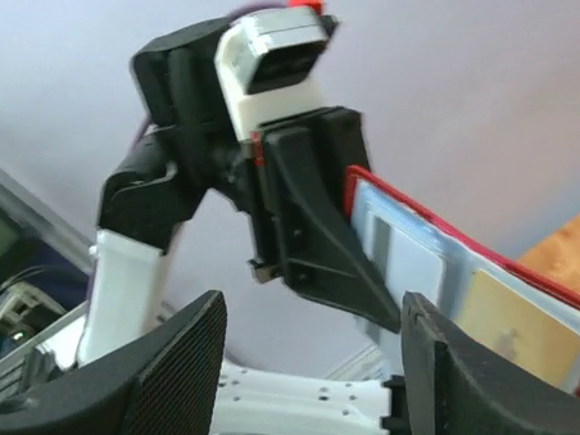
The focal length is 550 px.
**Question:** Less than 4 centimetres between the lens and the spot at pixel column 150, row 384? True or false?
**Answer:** false

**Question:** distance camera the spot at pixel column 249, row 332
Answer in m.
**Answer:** 0.870 metres

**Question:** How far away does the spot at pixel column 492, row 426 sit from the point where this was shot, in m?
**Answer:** 0.060 metres

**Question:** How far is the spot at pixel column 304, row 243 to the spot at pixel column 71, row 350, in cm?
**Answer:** 46.6 centimetres

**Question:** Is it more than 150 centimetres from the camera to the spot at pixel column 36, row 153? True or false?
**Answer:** false

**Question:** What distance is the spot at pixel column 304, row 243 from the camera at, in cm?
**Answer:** 32.0 centimetres

